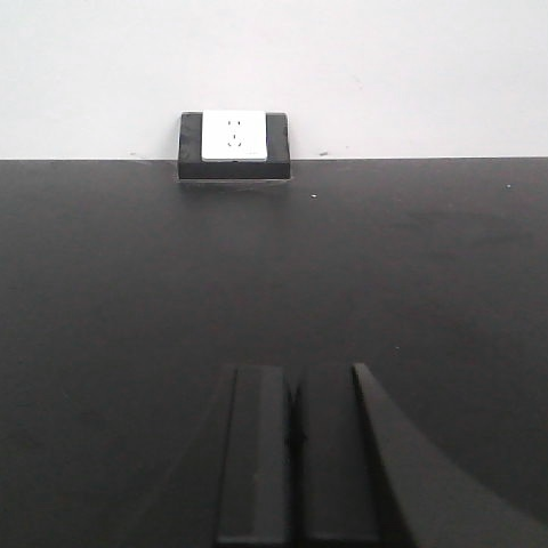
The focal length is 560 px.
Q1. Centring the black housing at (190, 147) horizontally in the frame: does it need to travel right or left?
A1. Right.

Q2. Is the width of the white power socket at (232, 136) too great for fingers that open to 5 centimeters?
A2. Yes.

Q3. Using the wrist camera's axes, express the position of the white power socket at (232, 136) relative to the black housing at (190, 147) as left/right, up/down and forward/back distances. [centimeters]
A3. 5.4 centimeters to the right / 1.7 centimeters up / 0.9 centimeters forward.

